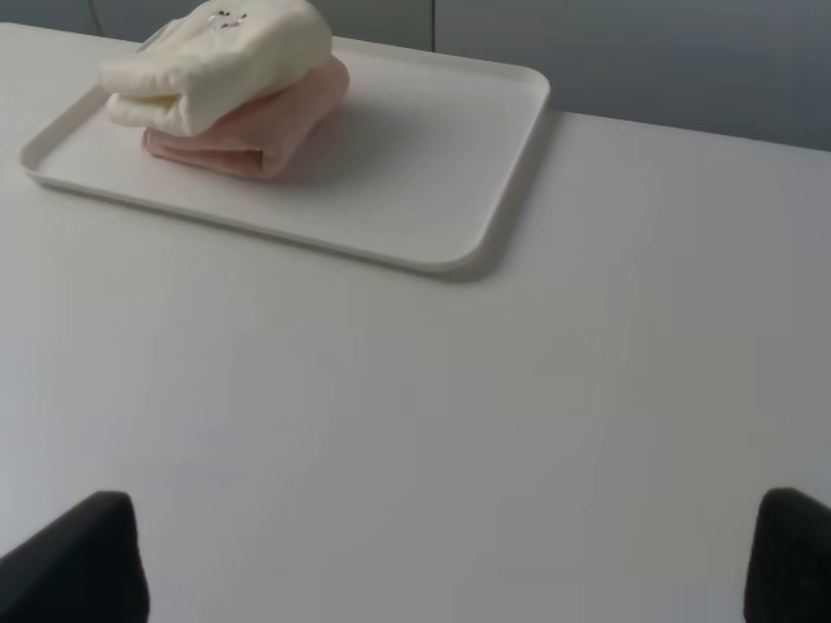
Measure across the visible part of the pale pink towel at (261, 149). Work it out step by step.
True span: about 5.0 cm
Edges: (244, 105), (272, 178)
Apparent span = sqrt((272 - 244)^2 + (178 - 105)^2) = 78 px
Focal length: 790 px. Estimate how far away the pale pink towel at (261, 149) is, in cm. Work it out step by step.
Distance = focal length * true span / apparent span = 790 * 5.0 / 78 = 50.6 cm
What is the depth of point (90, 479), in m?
0.42
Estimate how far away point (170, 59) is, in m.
0.49
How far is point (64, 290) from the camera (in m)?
0.50
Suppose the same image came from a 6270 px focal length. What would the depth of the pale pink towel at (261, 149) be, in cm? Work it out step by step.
Distance = focal length * true span / apparent span = 6270 * 5.0 / 78 = 401.9 cm
